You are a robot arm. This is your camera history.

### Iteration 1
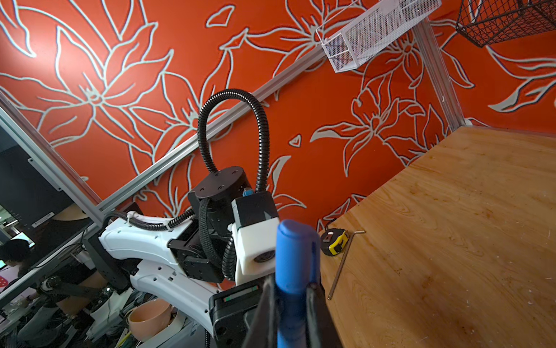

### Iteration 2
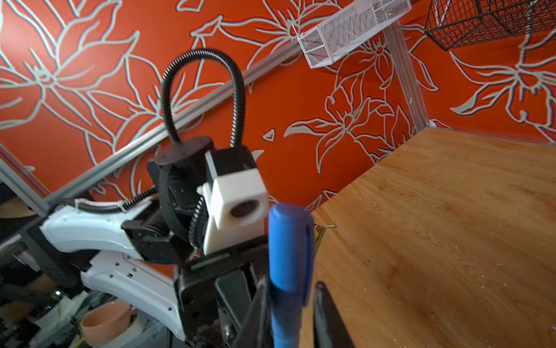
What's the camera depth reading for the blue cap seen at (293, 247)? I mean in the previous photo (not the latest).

0.081 meters

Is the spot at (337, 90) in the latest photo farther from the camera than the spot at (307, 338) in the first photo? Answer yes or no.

Yes

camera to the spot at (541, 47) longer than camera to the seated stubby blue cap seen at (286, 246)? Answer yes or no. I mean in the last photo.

Yes

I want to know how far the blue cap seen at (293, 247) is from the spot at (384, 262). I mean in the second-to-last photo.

0.525 meters

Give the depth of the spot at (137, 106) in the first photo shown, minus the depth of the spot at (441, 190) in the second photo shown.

0.102 meters

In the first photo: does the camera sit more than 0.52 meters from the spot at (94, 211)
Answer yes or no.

Yes

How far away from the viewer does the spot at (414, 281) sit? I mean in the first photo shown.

0.454 meters

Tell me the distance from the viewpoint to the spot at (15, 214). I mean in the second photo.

0.749 meters

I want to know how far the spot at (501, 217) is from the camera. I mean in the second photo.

0.422 meters

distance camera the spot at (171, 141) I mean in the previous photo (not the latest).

0.677 meters

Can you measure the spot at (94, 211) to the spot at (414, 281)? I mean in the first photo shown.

0.774 meters

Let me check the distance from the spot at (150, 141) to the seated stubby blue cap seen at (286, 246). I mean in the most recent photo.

0.647 meters

